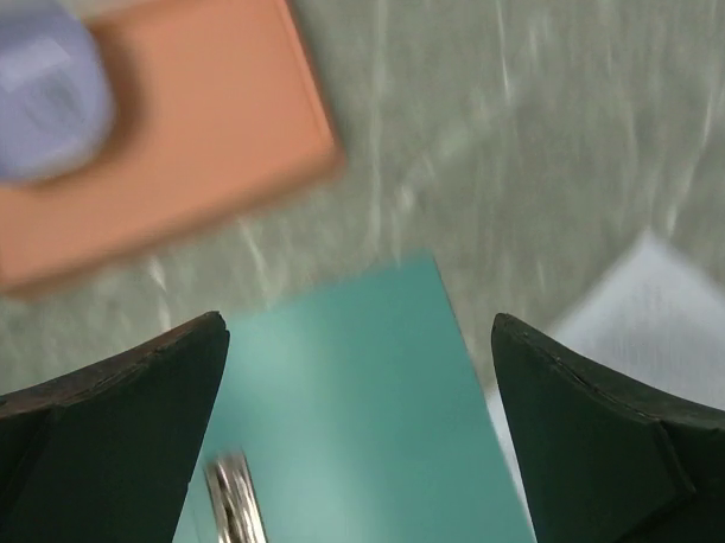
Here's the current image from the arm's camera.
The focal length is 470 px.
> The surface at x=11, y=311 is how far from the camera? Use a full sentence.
From the lens, the surface at x=11, y=311 is about 16.9 inches away.
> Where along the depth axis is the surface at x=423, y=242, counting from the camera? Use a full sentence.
The scene depth at the surface at x=423, y=242 is 15.6 inches.
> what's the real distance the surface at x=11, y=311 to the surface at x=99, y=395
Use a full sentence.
The surface at x=11, y=311 and the surface at x=99, y=395 sit about 17.3 inches from each other.
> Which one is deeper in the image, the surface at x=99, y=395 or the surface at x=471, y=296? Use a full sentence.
In terms of distance to the camera, between the surface at x=471, y=296 and the surface at x=99, y=395 the larger belongs to the surface at x=471, y=296.
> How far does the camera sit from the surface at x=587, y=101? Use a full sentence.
The surface at x=587, y=101 sits 15.7 inches from the camera.
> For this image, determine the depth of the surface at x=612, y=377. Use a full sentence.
The surface at x=612, y=377 lies at roughly 3.6 inches from the camera.
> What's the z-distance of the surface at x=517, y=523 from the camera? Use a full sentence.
The z-distance from the camera to the surface at x=517, y=523 is 13.8 inches.
